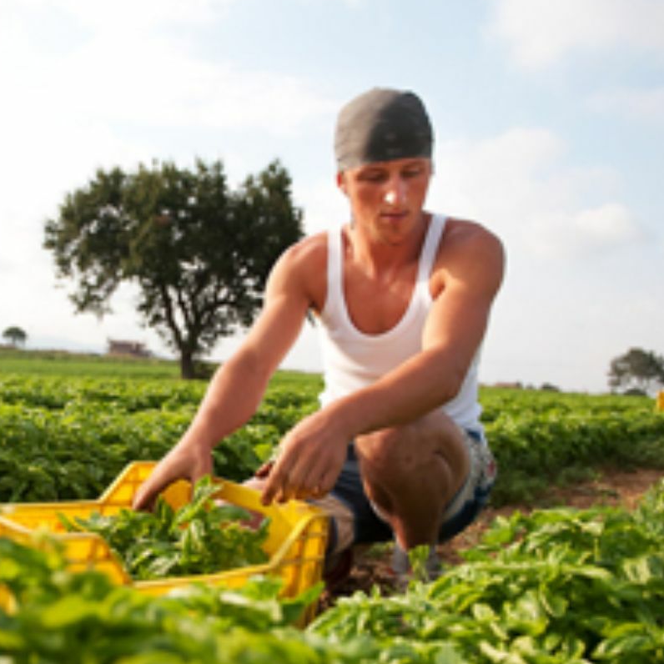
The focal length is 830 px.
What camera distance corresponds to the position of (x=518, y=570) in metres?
1.95

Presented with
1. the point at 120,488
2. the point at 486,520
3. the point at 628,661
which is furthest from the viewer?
the point at 486,520

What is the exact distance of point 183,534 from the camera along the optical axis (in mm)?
2240

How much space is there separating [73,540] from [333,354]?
1.69 meters

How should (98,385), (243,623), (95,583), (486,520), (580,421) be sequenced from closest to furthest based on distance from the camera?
(95,583) < (243,623) < (486,520) < (580,421) < (98,385)

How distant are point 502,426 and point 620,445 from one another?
290 cm

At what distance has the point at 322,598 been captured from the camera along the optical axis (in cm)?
306

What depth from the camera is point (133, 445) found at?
487 cm

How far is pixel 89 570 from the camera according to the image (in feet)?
3.46

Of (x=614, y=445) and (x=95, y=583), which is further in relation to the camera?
(x=614, y=445)

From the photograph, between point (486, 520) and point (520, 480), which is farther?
point (520, 480)

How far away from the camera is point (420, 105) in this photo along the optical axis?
3.01 metres

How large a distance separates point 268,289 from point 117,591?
2535 mm

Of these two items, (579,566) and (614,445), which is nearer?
(579,566)

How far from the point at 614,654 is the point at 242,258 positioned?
30.7 meters

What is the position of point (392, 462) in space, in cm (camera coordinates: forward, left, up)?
(272, -20, -43)

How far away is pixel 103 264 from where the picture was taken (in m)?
32.0

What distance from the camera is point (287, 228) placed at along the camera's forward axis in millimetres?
32396

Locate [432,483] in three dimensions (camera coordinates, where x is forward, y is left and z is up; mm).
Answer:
(2814, -346, -520)

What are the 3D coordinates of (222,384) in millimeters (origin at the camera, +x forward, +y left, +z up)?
(2891, 382, -182)

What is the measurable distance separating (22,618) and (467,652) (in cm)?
105

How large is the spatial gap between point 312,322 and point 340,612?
25290 millimetres

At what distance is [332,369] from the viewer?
3.37 metres
